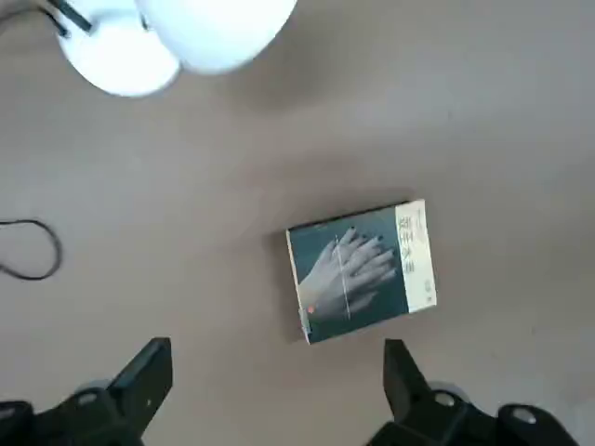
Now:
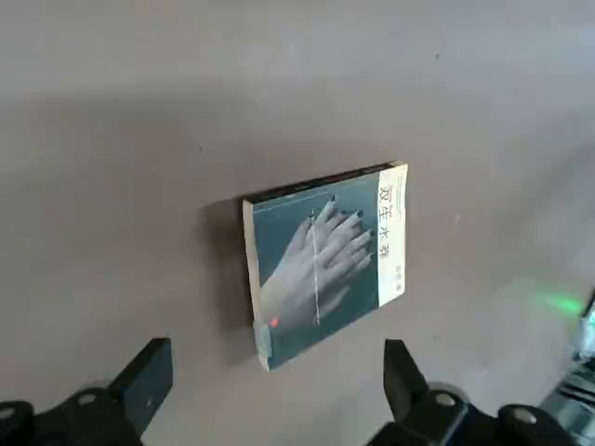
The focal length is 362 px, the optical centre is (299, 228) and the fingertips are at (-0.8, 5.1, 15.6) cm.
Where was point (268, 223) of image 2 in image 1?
[302, 243]
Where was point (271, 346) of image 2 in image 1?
[309, 325]
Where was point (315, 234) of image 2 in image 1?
[339, 251]
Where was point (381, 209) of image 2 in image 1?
[401, 235]
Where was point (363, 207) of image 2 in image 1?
[382, 233]
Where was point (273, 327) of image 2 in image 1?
[311, 313]
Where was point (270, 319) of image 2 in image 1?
[307, 307]
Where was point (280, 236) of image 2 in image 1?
[312, 252]
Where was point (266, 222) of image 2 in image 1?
[300, 243]
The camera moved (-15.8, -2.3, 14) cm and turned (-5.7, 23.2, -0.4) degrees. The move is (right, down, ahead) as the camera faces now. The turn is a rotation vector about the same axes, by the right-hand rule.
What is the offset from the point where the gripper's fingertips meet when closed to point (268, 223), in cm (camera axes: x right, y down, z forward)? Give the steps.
Same point in image 1: (302, 243)
Lens distortion: small
Without the rotation = (302, 243) rotated by (5.7, -23.2, 0.4) degrees = (147, 206)
Parallax in x = 147 - 268 = -121 px
Pixels from centre = 147 - 299 = -152 px
Depth = (focal length × move right - pixels from centre × move ahead) / parallax = (362 × (-15.8) - (-152) × 14) / (-121) = (-5719.6 - (-2128)) / (-121) = -3591.6 / (-121) = 29.7 cm
Right of the camera = (x - centre x) × depth / focal length = (268 - 299) × 29.7 / 362 = -2.5 cm
Down from the camera = (y - centre y) × depth / focal length = (223 - 228) × 29.7 / 362 = -0.4 cm
Offset = (right, down, depth) - fingertips = (-2.5, -0.4, 29.7) - (-0.8, 5.1, 15.6) = (-1.7, -5.5, 14.1) cm
Between the fingers? no
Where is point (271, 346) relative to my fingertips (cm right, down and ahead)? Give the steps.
Same point in image 1: (309, 325)
Lens distortion: small
Without the rotation = (309, 325) rotated by (5.7, -23.2, 0.4) degrees = (156, 292)
Parallax in x = 156 - 271 = -115 px
Pixels from centre = 156 - 299 = -143 px
Depth = (focal length × move right - pixels from centre × move ahead) / parallax = (362 × (-15.8) - (-143) × 14) / (-115) = (-5719.6 - (-2002)) / (-115) = -3717.6 / (-115) = 32.3 cm
Right of the camera = (x - centre x) × depth / focal length = (271 - 299) × 32.3 / 362 = -2.5 cm
Down from the camera = (y - centre y) × depth / focal length = (346 - 228) × 32.3 / 362 = 10.5 cm
Offset = (right, down, depth) - fingertips = (-2.5, 10.5, 32.3) - (-0.8, 5.1, 15.6) = (-1.7, 5.4, 16.7) cm
Between the fingers? no
